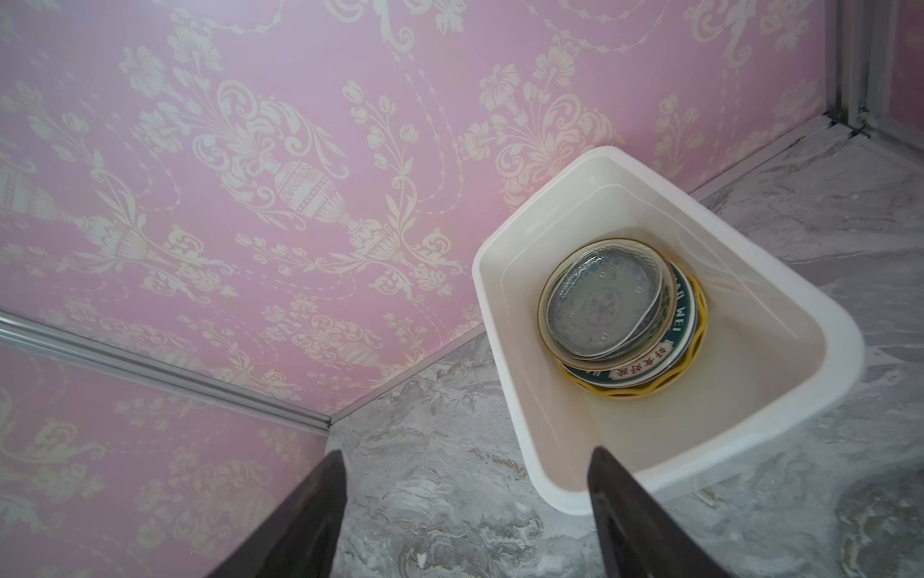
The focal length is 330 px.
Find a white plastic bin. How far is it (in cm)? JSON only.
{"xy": [656, 432], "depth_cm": 37.0}
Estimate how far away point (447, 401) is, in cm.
62.9
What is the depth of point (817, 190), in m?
0.380
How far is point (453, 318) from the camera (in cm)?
67.8
